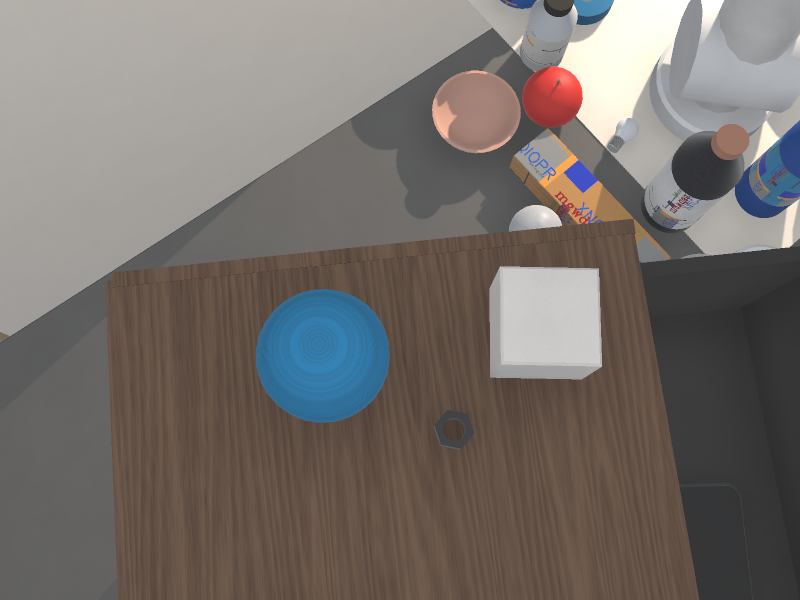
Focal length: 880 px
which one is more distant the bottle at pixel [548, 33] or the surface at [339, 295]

The bottle at pixel [548, 33]

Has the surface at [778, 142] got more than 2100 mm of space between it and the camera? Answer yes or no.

No

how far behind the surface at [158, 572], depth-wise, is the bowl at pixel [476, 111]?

602 mm

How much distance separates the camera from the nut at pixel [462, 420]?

401 mm

